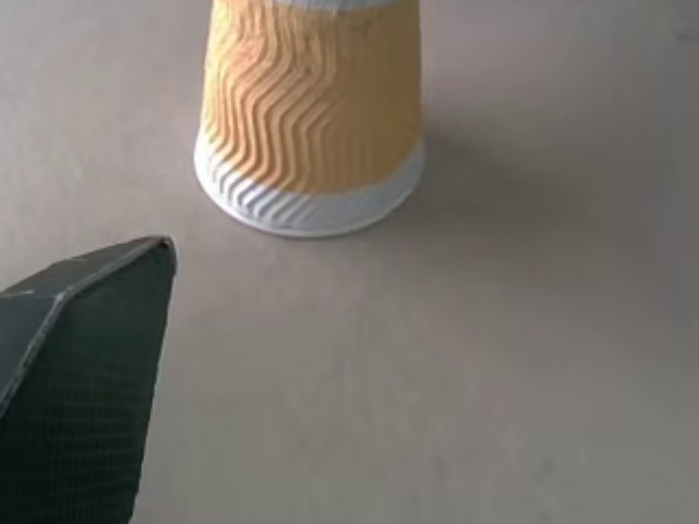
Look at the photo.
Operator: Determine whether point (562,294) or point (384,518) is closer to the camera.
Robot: point (384,518)
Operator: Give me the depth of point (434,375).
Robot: roughly 23.6 cm
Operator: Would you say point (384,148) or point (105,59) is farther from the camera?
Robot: point (105,59)
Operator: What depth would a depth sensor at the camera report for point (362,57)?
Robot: roughly 22.9 cm
